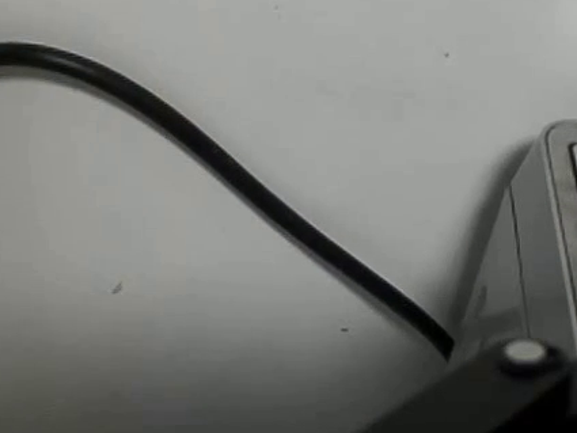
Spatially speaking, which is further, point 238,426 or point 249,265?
point 238,426

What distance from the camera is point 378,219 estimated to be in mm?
310

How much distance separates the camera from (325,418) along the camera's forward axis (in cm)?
38.0

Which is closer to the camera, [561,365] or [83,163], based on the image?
[561,365]

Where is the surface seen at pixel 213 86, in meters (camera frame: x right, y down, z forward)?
(-0.021, -0.039, 0.285)

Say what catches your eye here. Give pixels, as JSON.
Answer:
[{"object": "black cable", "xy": [204, 147]}]

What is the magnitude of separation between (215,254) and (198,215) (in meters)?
0.02

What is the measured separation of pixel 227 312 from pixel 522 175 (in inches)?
5.14

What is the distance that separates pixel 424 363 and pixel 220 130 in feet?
0.41

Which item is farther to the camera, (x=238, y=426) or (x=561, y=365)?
(x=238, y=426)

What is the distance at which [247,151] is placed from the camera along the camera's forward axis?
0.979ft

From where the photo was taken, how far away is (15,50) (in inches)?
11.05

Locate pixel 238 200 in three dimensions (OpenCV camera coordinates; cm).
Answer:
(-1.5, -0.6, 31.2)

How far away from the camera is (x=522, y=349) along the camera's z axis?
11.8 centimetres

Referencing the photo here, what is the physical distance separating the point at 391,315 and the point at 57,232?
117mm

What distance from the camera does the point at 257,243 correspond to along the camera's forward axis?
32.4cm

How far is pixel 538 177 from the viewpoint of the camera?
0.807 feet

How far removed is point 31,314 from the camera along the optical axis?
35.6 cm
